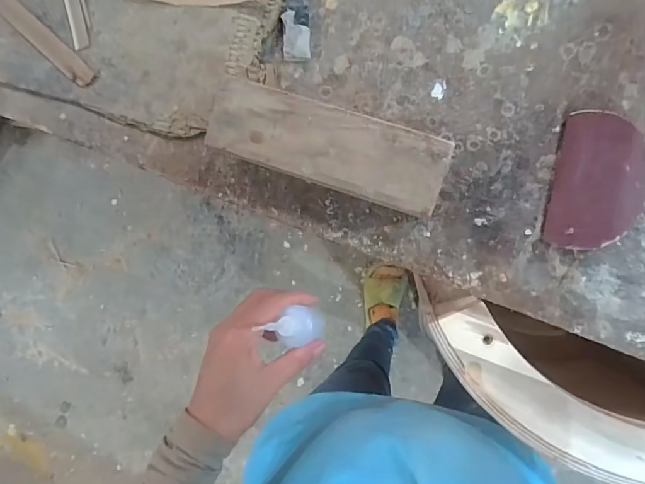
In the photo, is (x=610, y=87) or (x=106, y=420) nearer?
(x=610, y=87)

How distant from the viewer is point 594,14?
0.35 metres

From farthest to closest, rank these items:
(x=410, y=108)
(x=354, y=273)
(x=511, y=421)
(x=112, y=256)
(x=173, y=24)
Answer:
(x=112, y=256)
(x=354, y=273)
(x=173, y=24)
(x=410, y=108)
(x=511, y=421)

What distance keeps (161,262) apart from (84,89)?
96.9 centimetres

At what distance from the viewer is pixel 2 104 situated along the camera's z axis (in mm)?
484

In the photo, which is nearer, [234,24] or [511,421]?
[511,421]

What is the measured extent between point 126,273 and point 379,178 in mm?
1271

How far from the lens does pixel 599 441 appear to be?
32.0 centimetres

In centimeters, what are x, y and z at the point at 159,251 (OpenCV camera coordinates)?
(-54.6, 3.0, 140.1)

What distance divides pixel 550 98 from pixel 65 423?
5.811 ft

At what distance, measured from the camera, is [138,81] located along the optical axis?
0.44 meters

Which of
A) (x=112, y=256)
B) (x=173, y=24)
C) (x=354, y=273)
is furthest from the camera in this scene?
(x=112, y=256)

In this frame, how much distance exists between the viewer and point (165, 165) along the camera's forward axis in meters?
0.44

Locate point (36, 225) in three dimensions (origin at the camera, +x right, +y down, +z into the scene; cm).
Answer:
(-97.6, -5.5, 144.4)

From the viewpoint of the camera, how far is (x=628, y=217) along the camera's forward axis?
13.86 inches

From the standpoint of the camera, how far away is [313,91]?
1.350 ft

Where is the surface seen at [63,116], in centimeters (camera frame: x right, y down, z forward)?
(-28.5, -13.9, 46.3)

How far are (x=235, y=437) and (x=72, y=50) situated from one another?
0.43 metres

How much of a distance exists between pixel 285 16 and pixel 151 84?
0.519ft

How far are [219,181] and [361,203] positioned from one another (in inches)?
5.89

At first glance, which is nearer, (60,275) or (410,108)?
(410,108)

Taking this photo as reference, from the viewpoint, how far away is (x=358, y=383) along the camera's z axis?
0.69m

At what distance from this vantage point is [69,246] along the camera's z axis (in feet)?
4.74
